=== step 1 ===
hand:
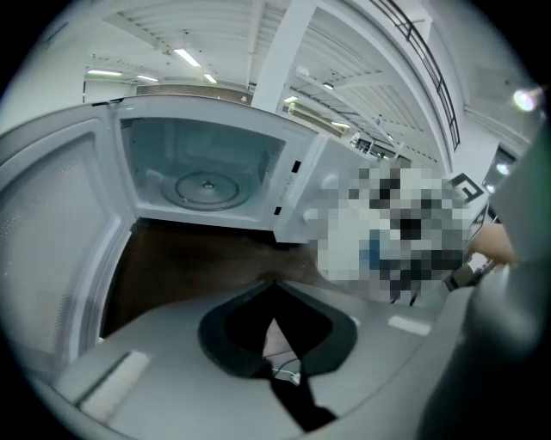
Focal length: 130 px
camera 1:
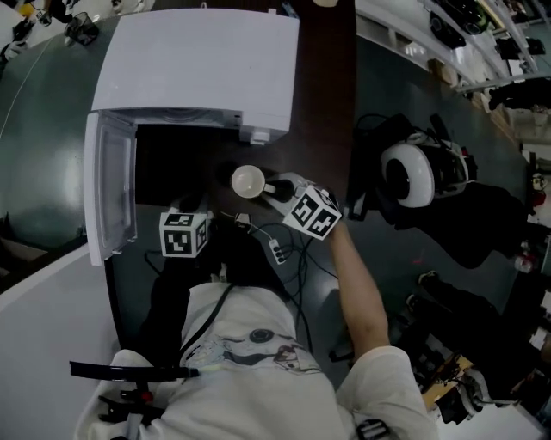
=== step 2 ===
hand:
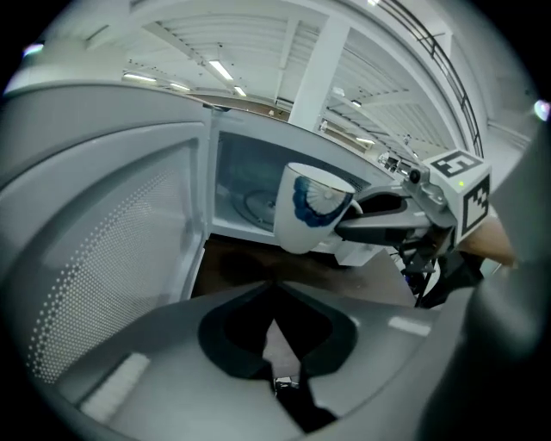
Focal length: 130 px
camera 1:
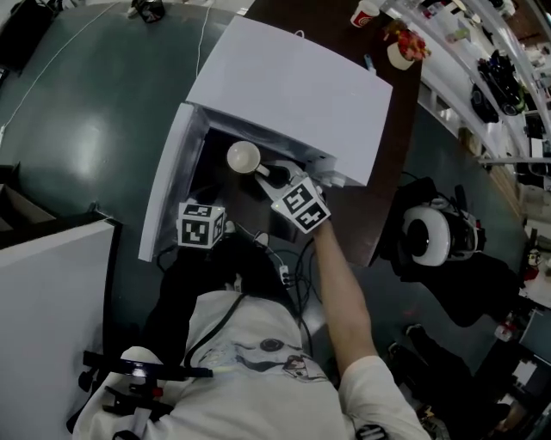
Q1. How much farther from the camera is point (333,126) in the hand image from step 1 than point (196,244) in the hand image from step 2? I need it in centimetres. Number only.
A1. 478.6

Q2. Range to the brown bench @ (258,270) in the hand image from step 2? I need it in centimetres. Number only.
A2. 25.0

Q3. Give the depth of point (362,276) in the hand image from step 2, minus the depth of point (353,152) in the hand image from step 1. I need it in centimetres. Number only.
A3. 13.9

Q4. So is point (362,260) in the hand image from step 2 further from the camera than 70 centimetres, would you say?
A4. no

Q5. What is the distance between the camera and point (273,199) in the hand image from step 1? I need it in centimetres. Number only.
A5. 25.7

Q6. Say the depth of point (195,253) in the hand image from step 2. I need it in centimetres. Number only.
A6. 17.9

